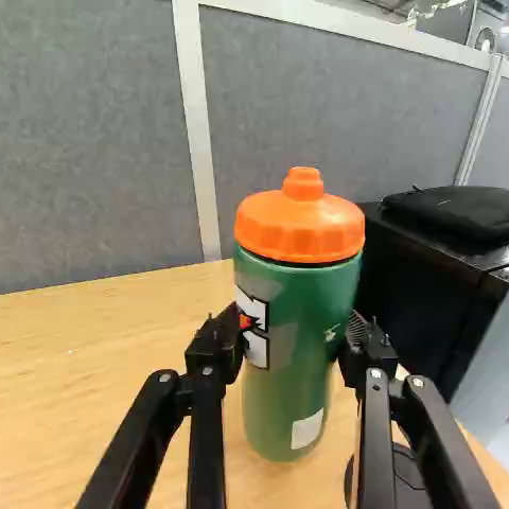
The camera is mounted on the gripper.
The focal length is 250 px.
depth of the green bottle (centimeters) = 15
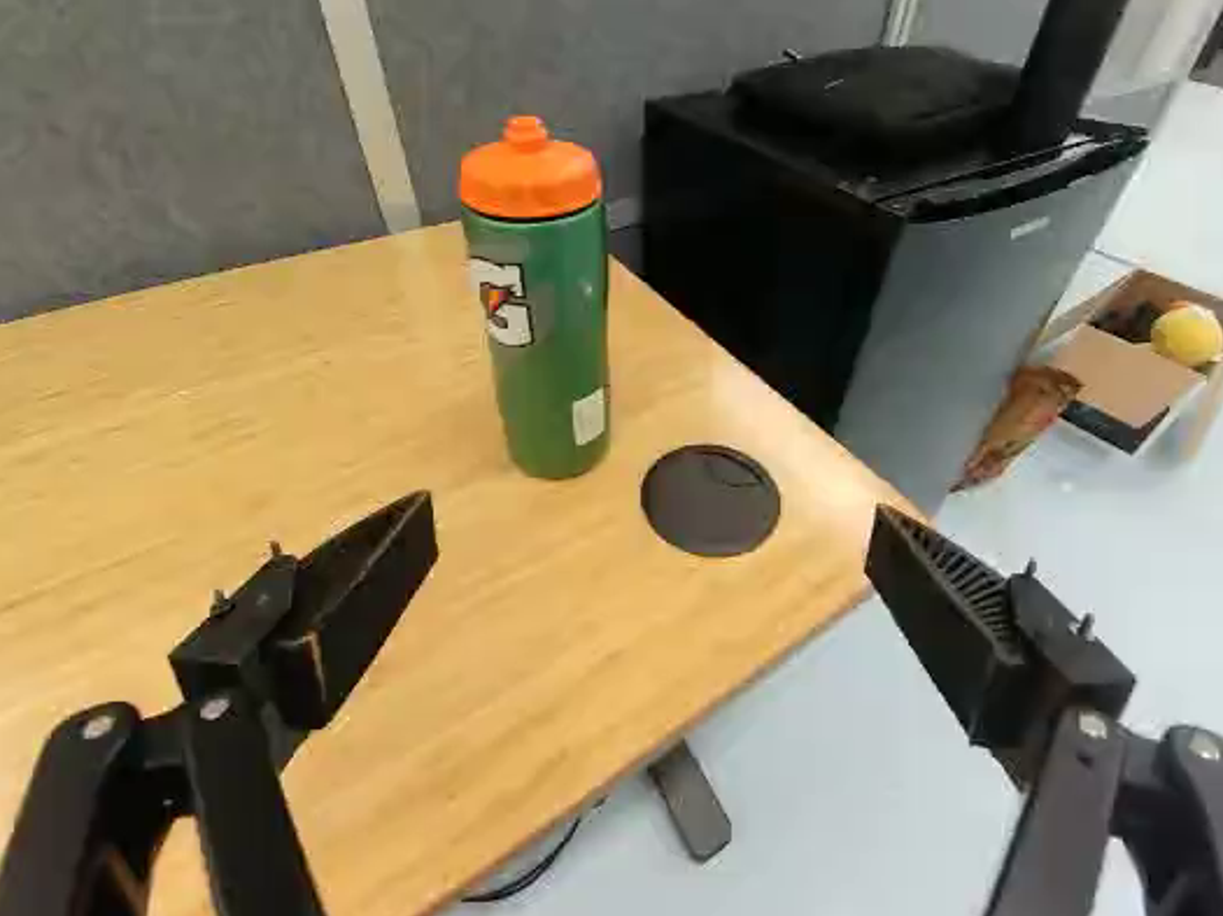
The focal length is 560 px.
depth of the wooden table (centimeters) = 41
